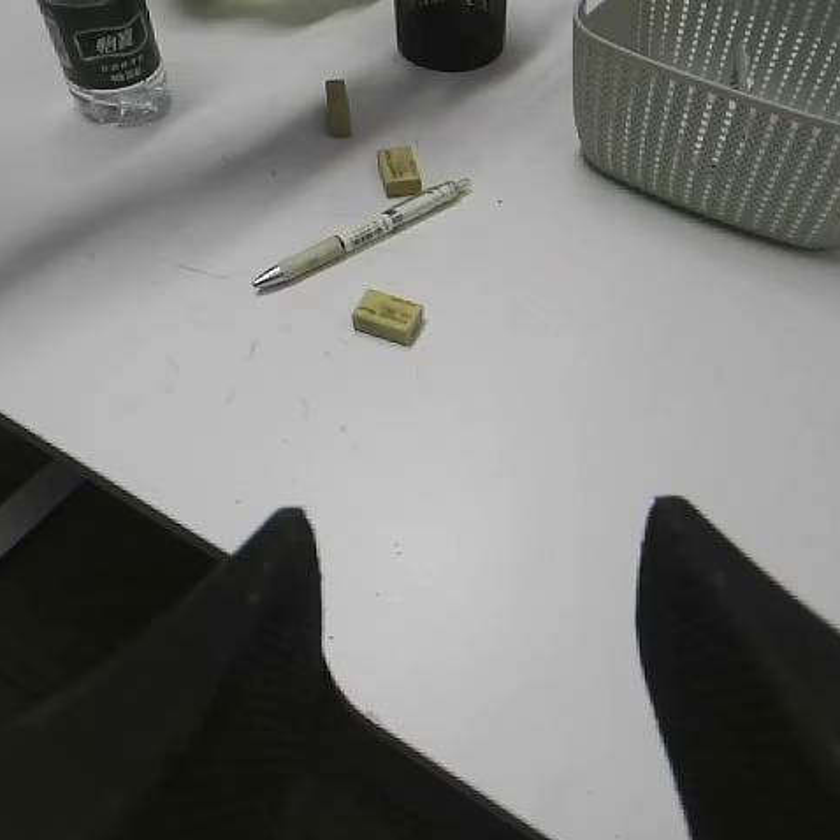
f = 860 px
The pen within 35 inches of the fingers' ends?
yes
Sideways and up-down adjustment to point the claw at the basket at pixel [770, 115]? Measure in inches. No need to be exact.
right 6 inches / up 1 inch
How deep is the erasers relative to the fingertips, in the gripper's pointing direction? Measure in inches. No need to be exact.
12 inches
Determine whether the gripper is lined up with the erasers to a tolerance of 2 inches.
no
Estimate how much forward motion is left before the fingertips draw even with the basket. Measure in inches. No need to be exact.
14 inches
